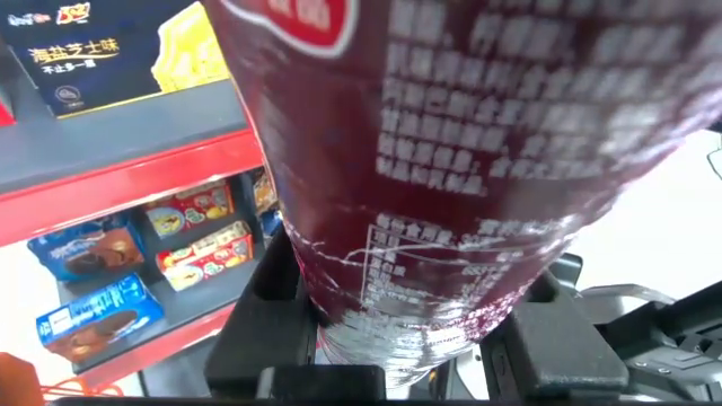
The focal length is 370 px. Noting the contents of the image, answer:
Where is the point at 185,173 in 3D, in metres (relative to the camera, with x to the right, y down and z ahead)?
(-0.140, -0.029, 0.303)

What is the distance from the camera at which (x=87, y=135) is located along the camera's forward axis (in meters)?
0.280

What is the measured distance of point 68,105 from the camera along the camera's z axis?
27.6 cm

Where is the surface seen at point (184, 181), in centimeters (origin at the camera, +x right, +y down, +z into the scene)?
(-14.2, -2.2, 30.6)

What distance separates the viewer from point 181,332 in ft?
1.788

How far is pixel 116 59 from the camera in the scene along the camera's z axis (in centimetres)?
27.4

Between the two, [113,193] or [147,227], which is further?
[147,227]

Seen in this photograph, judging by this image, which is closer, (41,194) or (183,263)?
(41,194)

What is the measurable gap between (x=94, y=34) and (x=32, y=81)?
0.173ft

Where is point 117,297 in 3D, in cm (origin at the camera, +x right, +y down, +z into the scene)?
(-30.3, 11.2, 46.9)

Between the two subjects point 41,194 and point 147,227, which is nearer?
point 41,194

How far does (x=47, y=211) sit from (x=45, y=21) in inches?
4.87

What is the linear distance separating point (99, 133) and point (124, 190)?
47mm

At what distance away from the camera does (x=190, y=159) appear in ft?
0.985

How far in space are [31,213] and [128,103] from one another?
0.108 meters

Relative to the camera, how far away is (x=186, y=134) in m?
0.302

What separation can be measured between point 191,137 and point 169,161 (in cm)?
2.7

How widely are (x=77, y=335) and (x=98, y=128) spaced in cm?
30.0

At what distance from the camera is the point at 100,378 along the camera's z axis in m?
0.508

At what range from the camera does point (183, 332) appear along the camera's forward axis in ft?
1.797

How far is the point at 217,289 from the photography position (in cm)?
58.1
